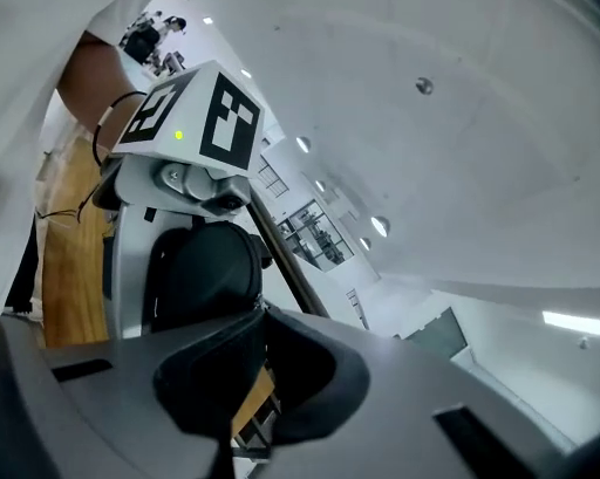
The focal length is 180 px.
### Is it the spot at (416, 278) or the spot at (218, 178) that's farther from the camera?
the spot at (416, 278)

### Is the spot at (373, 118) more remote from the camera than the spot at (219, 168)?
yes

### In terms of distance from the camera, does the spot at (332, 125) exceed the spot at (321, 91)?
yes

### Could you estimate how far the spot at (390, 319) is from the camera (centimeters)?
~284 centimetres

